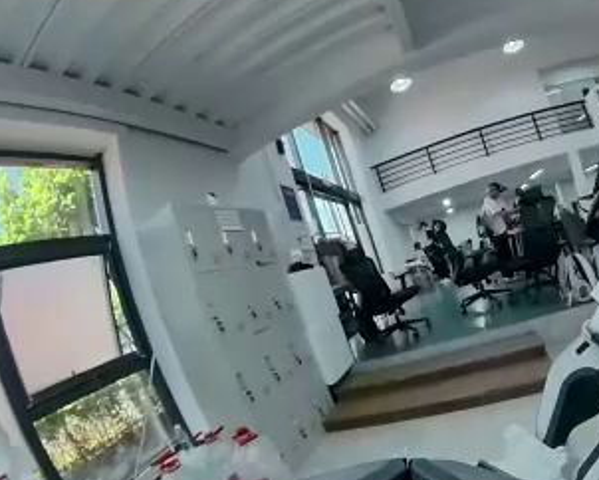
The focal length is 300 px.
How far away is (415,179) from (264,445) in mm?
5683

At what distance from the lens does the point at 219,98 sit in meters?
3.04

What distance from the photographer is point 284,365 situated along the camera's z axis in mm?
2302

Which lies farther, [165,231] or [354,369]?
[354,369]

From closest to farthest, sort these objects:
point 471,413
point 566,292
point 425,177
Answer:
point 471,413, point 566,292, point 425,177

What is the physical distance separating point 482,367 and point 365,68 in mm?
2905

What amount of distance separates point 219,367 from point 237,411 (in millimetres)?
322

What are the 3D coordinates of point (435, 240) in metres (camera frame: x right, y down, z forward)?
(1.898, -0.046, 4.031)

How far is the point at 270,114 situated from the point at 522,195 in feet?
9.90

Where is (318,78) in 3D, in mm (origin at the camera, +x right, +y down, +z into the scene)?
(108, -1586, 2974)

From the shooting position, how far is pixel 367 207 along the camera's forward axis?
614.4 centimetres

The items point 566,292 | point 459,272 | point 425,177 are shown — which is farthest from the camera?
point 425,177

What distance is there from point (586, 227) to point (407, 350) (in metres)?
2.54

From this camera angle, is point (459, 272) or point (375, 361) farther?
point (459, 272)

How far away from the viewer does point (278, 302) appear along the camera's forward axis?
2.58 metres

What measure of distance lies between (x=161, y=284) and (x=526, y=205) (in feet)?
12.38

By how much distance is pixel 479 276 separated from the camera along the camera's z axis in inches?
132.40

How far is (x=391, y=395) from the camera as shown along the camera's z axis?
226.2 cm

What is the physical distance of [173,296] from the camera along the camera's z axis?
83.08 inches

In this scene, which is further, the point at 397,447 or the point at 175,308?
the point at 175,308

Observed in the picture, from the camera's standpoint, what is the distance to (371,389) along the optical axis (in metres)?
2.45

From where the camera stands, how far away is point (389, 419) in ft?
6.64

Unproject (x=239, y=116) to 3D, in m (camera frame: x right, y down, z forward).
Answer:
(-0.685, -1.335, 3.427)
